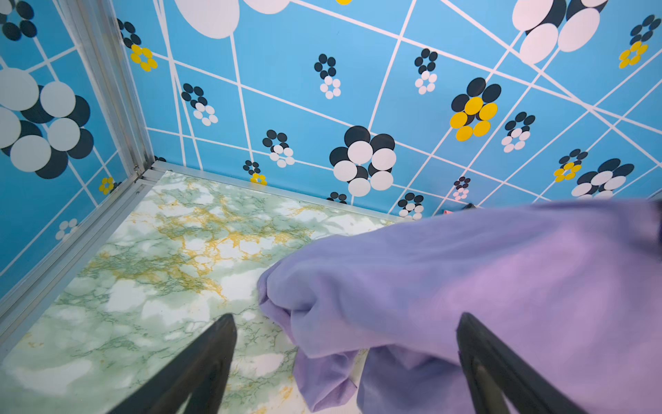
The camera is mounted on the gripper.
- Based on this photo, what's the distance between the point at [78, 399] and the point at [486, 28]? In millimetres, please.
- 693 mm
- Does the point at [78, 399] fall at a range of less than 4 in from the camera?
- no
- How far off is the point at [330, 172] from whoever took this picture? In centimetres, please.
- 54 cm
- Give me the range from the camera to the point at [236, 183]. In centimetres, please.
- 52 cm
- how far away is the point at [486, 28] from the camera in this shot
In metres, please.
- 0.37 m
